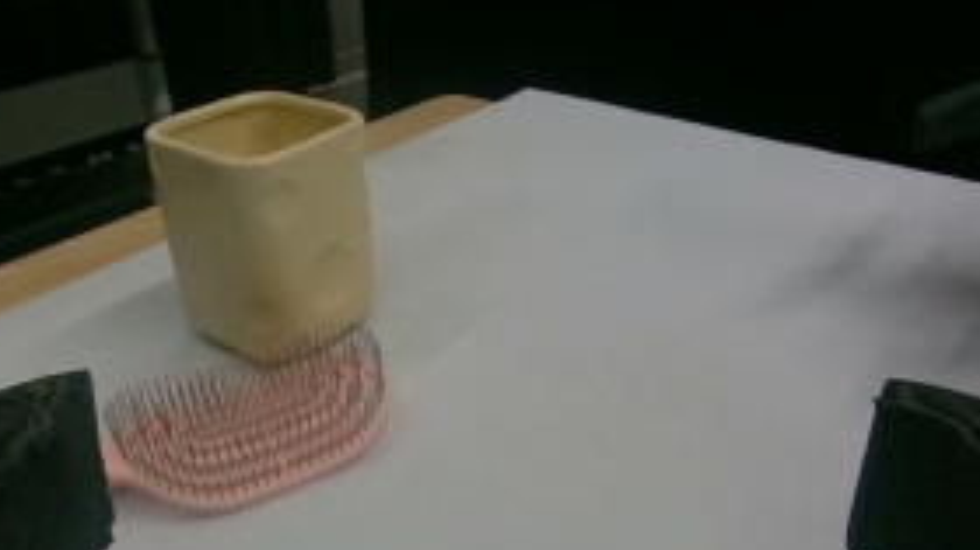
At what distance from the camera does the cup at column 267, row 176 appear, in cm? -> 31.9 centimetres
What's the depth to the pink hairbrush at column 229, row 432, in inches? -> 12.9 inches
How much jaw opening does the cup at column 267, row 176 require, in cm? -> 9.7 centimetres
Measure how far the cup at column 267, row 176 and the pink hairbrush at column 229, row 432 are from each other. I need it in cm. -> 11.0 centimetres
